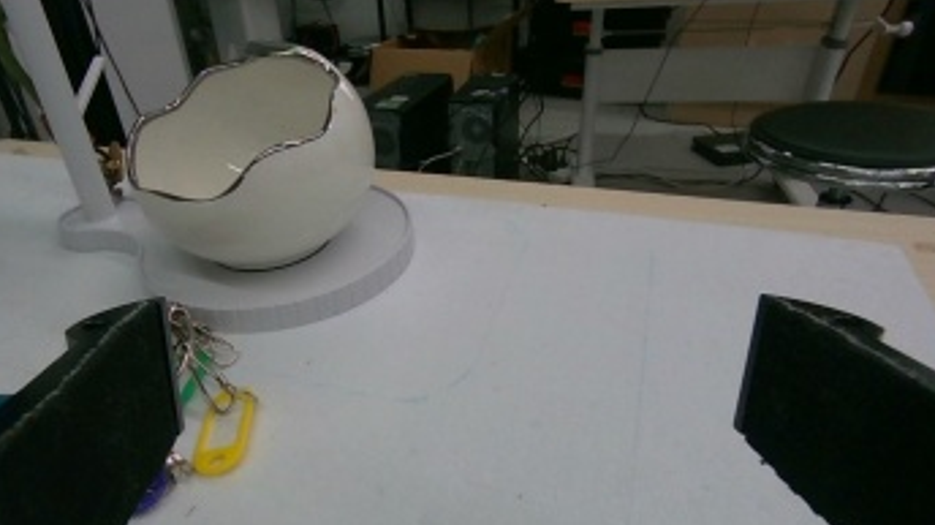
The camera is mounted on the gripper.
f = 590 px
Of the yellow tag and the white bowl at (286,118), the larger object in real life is the white bowl.
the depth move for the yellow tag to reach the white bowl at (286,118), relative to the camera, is farther
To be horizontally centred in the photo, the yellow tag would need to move right.
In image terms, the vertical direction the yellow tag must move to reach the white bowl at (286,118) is up.
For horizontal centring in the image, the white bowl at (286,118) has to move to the right.
